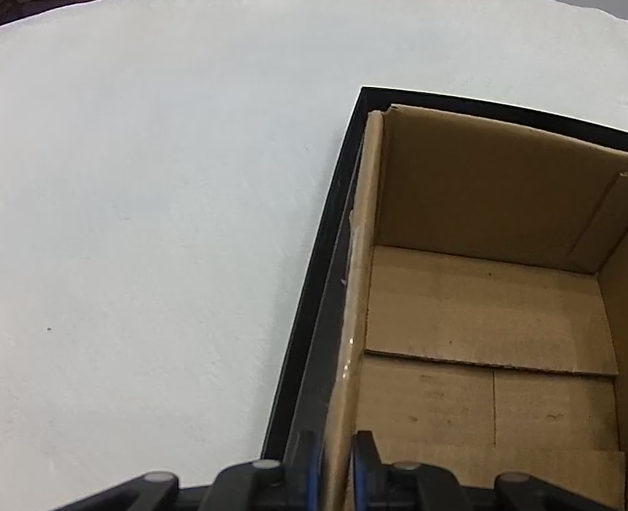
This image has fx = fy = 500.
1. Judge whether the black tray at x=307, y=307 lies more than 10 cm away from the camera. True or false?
True
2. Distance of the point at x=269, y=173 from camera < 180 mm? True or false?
False
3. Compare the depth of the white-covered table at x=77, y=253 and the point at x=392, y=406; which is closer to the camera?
point at x=392, y=406
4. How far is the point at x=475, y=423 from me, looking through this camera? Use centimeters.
20.6
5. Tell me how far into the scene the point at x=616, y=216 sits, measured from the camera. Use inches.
8.3
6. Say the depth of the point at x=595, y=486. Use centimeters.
18.0
